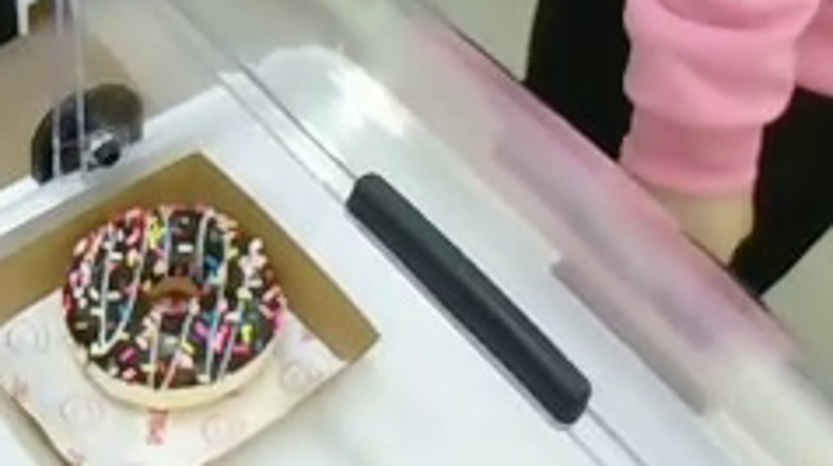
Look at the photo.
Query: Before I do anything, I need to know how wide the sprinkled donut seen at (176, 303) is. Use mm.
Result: 88 millimeters
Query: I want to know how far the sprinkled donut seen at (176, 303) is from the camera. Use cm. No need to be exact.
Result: 53 centimeters
